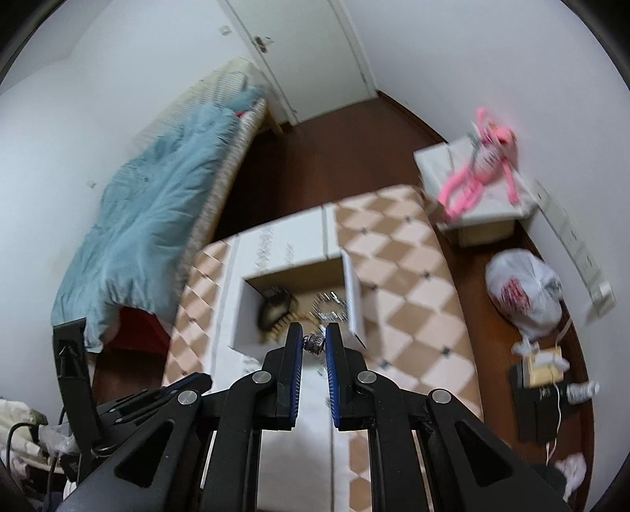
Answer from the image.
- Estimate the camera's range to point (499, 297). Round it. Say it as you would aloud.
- Fifty-four centimetres.
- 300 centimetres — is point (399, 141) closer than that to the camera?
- Yes.
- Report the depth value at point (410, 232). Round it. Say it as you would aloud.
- Thirty-nine centimetres.
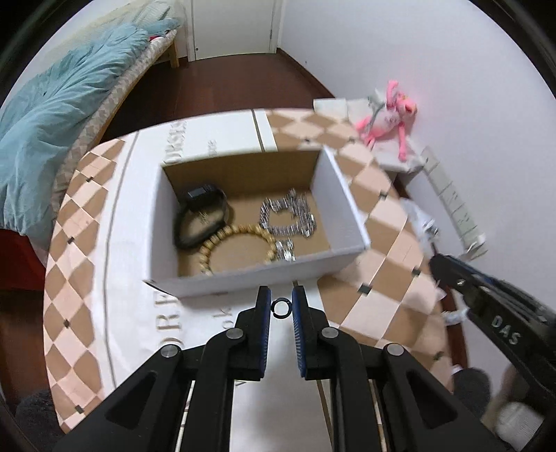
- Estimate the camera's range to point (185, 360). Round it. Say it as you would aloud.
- Six centimetres.
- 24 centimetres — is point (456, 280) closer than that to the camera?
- Yes.
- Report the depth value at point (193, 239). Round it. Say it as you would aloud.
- Twenty-one centimetres.
